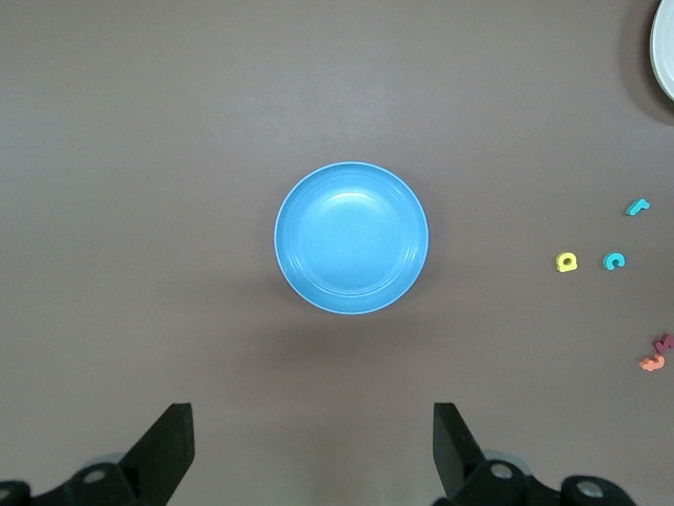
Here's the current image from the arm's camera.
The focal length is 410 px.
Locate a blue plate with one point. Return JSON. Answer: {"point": [352, 238]}
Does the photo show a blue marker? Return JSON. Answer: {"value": false}
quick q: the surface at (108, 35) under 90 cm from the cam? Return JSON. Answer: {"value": true}
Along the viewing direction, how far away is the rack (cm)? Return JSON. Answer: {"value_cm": null}
